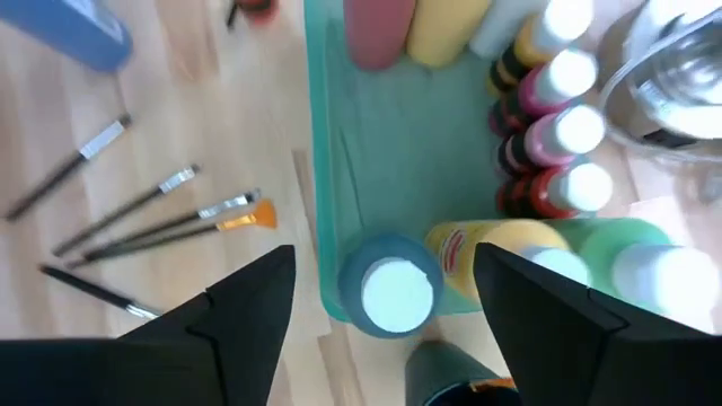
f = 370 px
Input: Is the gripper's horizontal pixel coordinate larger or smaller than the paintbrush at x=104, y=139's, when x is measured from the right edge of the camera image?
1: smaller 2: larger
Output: 1
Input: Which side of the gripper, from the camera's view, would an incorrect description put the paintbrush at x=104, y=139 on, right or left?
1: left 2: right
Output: 2
